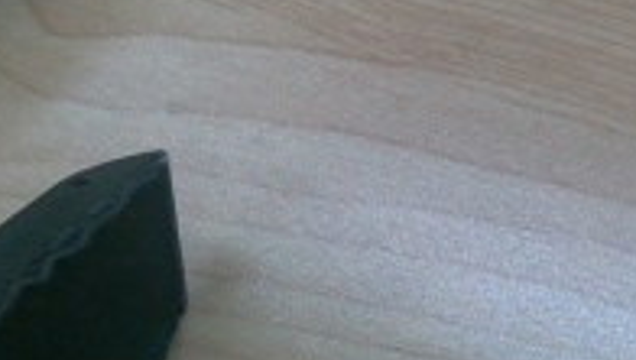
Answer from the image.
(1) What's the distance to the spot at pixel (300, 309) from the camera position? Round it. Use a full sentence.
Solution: The distance from the camera to the spot at pixel (300, 309) is 10cm.
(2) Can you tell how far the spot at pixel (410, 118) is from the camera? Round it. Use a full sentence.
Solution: The z-distance from the camera to the spot at pixel (410, 118) is 11cm.
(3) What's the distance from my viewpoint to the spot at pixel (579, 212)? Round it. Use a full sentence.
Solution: Relative to the camera, the spot at pixel (579, 212) sits at a depth of 10cm.
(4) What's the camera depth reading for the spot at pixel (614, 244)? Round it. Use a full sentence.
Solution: The camera sees the spot at pixel (614, 244) at a depth of 9cm.
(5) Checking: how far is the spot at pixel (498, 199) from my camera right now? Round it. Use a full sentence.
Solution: The image puts the spot at pixel (498, 199) at a depth of 10cm.
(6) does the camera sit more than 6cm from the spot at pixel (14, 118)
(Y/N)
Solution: Y
